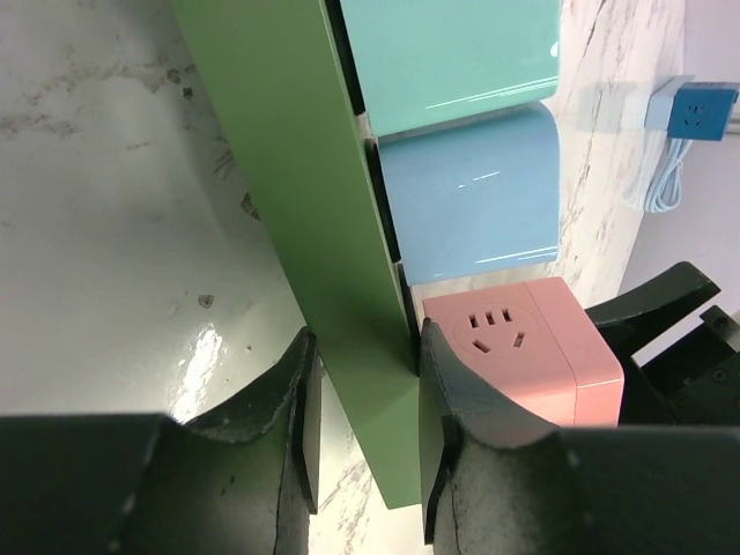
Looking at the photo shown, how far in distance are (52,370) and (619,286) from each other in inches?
31.84

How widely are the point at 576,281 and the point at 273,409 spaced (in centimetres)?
49.7

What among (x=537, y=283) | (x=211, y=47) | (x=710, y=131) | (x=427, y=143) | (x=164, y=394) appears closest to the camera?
(x=211, y=47)

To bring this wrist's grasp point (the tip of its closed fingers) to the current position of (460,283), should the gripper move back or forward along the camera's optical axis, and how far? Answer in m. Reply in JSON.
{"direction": "forward", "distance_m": 0.133}

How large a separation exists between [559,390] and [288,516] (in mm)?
99

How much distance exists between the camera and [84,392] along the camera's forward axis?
12.1cm

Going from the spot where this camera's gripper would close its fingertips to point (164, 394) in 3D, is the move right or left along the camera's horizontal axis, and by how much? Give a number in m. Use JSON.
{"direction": "left", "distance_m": 0.064}

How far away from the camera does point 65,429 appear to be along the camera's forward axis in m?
0.034

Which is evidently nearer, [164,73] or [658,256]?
[164,73]

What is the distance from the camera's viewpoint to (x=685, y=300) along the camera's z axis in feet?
0.671

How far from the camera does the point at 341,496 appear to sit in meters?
0.238

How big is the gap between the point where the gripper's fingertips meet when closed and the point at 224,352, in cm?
5.0

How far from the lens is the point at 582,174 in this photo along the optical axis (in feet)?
1.391

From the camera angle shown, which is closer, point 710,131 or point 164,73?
point 164,73

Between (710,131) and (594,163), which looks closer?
(594,163)

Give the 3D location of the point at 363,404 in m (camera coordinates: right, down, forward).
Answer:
(-0.004, 0.040, 0.145)

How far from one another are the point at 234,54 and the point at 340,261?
52mm

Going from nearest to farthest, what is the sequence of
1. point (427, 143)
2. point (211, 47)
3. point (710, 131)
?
point (211, 47)
point (427, 143)
point (710, 131)

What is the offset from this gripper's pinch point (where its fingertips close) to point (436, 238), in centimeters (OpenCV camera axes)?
(1.7, -2.9, -3.1)

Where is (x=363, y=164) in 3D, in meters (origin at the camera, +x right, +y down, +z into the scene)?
(-0.003, -0.026, 0.102)

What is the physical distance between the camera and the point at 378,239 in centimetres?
11.2

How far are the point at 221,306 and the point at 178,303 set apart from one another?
0.015m

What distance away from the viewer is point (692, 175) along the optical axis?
0.796 metres

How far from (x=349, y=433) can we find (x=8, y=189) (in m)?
0.176

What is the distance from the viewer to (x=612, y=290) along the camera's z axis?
716 millimetres

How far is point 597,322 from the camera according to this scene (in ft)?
0.692

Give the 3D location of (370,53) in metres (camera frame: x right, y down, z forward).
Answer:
(-0.001, -0.047, 0.093)
